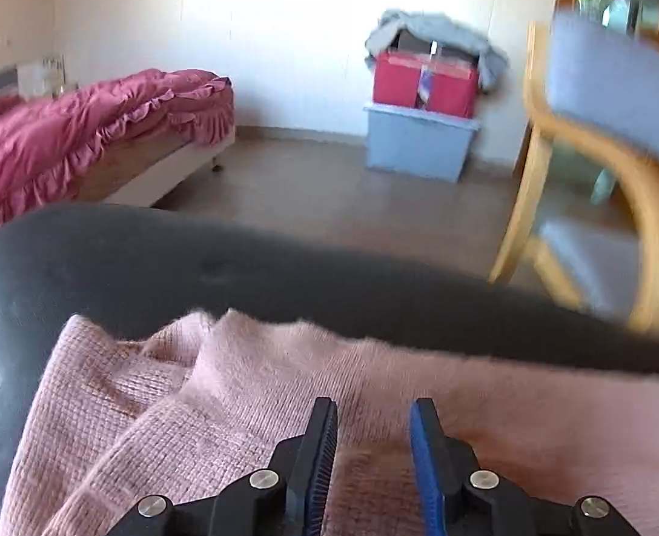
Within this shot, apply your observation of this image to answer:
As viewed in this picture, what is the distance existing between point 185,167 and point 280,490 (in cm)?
145.4

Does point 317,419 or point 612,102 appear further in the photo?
point 612,102

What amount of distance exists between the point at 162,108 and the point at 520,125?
1828 mm

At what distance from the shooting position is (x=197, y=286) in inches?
8.82

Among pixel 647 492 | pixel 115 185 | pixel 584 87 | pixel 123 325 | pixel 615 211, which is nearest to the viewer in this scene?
pixel 647 492

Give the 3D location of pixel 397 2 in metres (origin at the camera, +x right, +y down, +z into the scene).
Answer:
(0.310, -1.470, 1.646)

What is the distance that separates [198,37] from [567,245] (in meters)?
2.433

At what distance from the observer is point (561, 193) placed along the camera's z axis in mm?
1948

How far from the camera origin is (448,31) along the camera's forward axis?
1.346 m

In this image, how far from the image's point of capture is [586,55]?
0.384m

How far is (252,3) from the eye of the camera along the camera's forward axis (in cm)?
181.3

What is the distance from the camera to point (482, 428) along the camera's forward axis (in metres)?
0.101

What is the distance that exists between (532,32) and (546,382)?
56.1 centimetres

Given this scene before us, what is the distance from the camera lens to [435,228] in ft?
4.571

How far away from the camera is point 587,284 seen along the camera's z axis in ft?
1.292

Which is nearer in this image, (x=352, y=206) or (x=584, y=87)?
(x=584, y=87)

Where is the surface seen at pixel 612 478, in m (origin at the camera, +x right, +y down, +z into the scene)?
(0.094, 0.069, 0.083)

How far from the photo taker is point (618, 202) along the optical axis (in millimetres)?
1998

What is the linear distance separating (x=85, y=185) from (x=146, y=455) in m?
0.962

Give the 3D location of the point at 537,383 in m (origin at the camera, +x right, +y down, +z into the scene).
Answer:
(0.077, 0.042, 0.118)

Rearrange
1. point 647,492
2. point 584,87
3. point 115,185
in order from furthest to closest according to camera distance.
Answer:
point 115,185 > point 584,87 > point 647,492

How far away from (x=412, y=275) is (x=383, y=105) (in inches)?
62.90

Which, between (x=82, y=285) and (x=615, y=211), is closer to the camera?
(x=82, y=285)
